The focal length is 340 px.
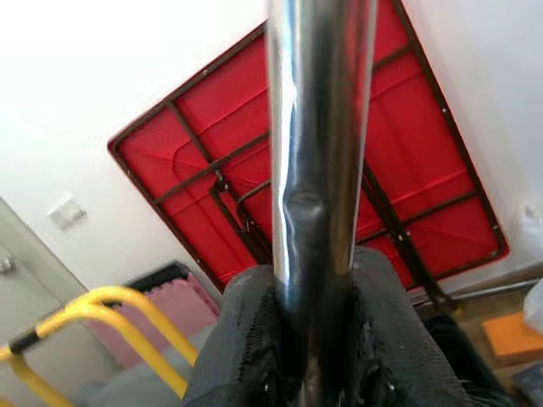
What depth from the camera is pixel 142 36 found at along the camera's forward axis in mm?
903

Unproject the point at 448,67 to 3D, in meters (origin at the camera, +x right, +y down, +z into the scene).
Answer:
(0.434, -0.324, 0.846)

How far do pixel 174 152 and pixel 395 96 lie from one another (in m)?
0.61

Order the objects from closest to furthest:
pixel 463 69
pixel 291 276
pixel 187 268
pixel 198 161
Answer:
pixel 291 276
pixel 463 69
pixel 198 161
pixel 187 268

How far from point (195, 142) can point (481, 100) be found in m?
0.75

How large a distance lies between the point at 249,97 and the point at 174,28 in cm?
26.3

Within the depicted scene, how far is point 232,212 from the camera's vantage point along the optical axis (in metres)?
1.00

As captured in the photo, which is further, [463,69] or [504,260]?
[504,260]

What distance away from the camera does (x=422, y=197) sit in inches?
36.18

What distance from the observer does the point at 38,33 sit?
97.1 centimetres

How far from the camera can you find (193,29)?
0.87 metres

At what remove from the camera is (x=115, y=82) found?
97.6 centimetres

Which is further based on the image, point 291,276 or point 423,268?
point 423,268

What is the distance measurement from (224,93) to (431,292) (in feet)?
2.57

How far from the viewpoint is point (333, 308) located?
0.07 m

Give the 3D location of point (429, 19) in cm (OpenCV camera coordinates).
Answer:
(37.2, -42.3, 81.1)

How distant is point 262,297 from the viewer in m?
0.07

